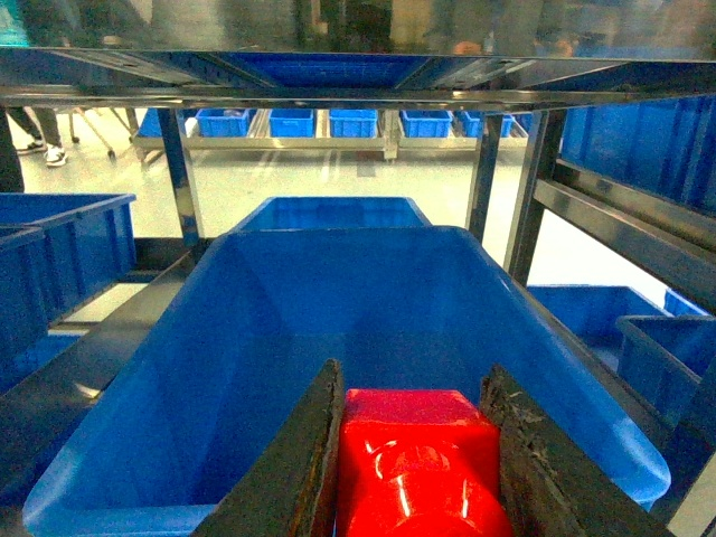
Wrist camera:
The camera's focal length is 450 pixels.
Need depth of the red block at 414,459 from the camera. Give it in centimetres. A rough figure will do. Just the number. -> 8
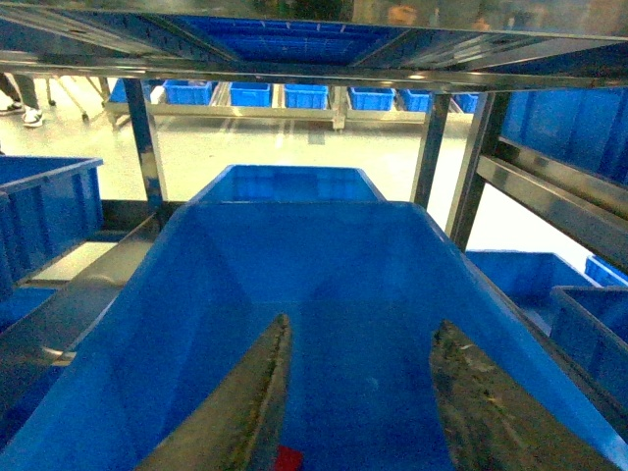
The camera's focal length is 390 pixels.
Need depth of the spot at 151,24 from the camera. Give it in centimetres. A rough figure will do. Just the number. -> 27
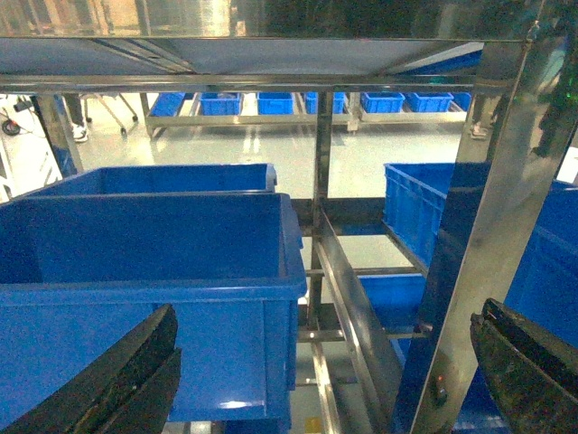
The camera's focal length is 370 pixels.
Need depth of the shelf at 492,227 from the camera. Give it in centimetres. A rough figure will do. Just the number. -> 19
